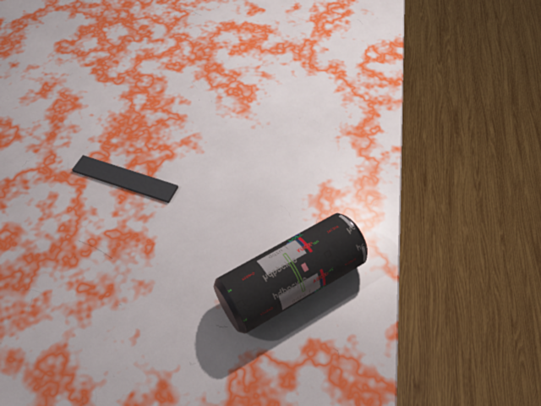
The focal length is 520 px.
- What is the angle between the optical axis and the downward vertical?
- 34 deg
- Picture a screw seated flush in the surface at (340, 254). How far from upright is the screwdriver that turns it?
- 40 deg
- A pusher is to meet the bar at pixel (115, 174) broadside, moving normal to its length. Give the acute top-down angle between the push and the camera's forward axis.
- 21 deg
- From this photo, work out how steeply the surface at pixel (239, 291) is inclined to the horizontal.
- 8 deg
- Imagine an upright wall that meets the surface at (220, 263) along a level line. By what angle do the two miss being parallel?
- 90 deg
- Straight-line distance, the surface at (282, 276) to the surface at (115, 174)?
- 9 inches
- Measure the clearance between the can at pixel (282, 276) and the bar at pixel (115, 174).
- 5 inches
